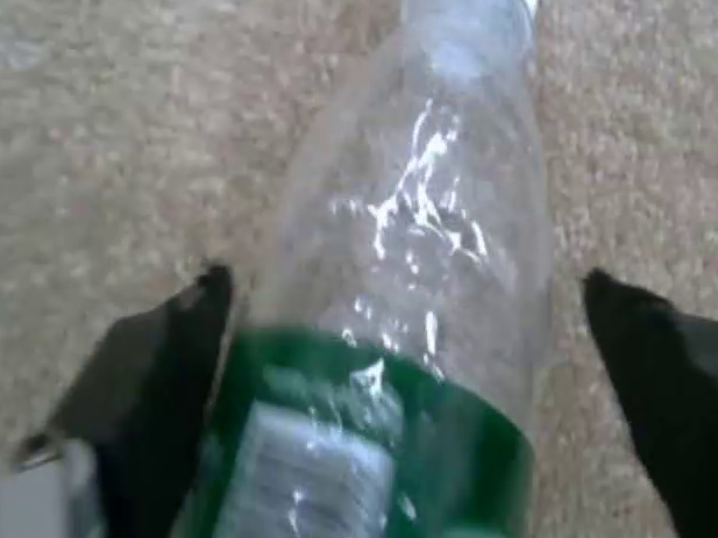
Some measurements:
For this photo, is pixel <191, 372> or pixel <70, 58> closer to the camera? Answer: Pixel <191, 372> is closer to the camera.
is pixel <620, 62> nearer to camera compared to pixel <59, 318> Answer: No
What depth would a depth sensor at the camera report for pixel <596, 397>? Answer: About 15.4 centimeters.
